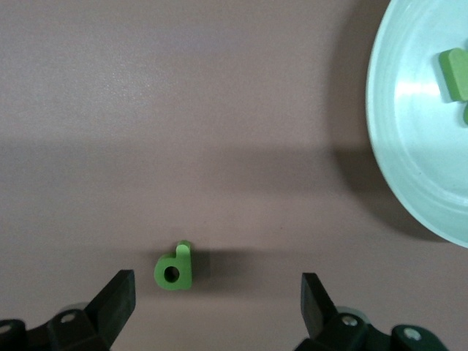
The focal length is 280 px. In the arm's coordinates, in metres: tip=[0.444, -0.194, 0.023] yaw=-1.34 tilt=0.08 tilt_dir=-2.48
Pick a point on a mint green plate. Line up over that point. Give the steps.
Mint green plate: at (409, 146)
Where the gripper would land: (219, 262)
Offset right in the image ≈ 0.122 m
Offset up in the image ≈ 0.077 m
Image right, in the arm's axes = (cos(yaw), sin(yaw)) = (cos(-1.34), sin(-1.34)) = (0.229, -0.973)
Image up, in the arm's axes = (-sin(yaw), cos(yaw)) = (0.973, 0.229)
Move = offset right × image right + offset up × image up = 0.122 × (0.229, -0.973) + 0.077 × (0.973, 0.229) = (0.103, -0.101) m
Target = tip + move = (0.444, -0.194) + (0.103, -0.101) = (0.547, -0.295) m
Length of the move = √(0.103² + (-0.101)²) = 0.144 m
Lined up to begin with (within 0.02 m)? 0.144 ≥ 0.02, so no
